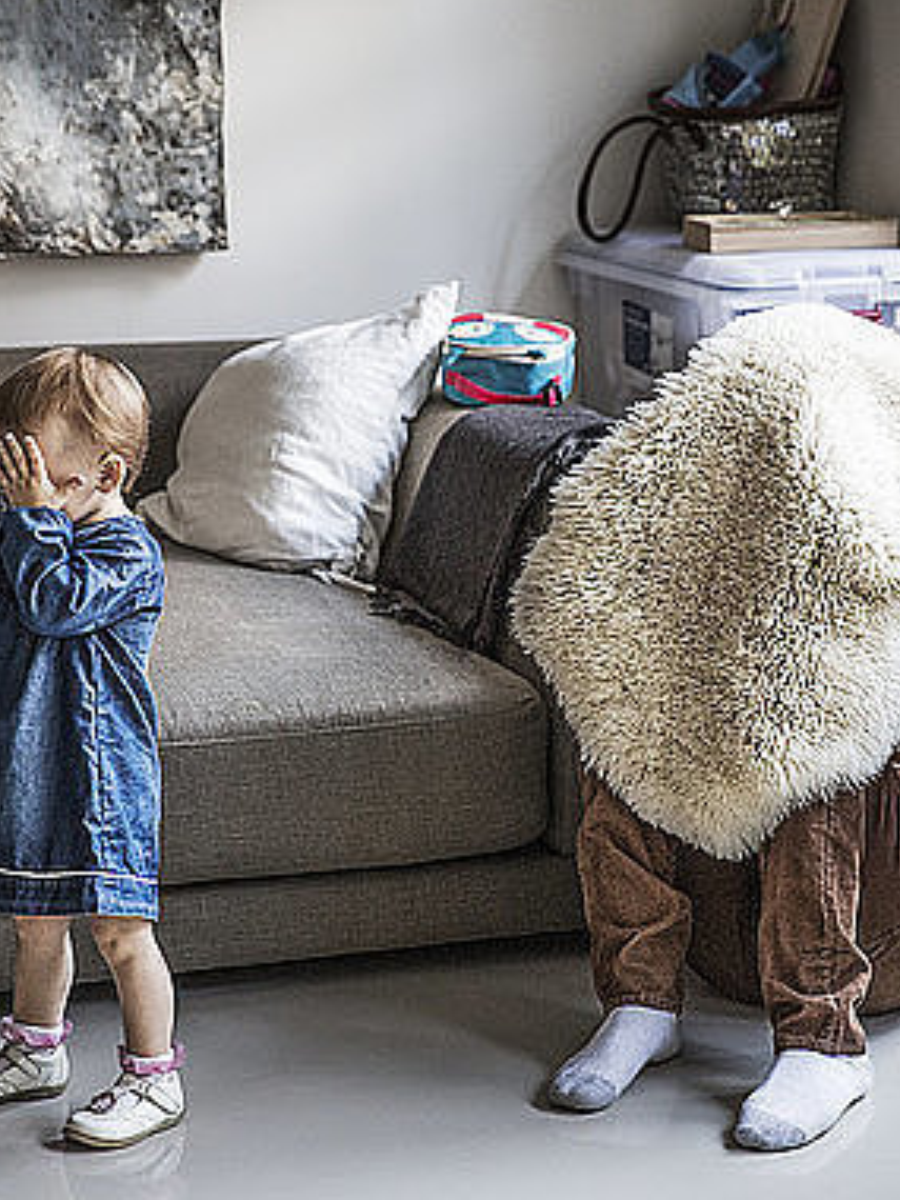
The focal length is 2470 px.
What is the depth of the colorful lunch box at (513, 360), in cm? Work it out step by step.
Edge pixels: (438, 360), (575, 360)
True span ≈ 21.6 cm
Span in the image = 575 - 438 = 137 px
Distance from the camera = focal length · true span / span in the image = 2470 · 21.6 / 137 = 389.4 cm
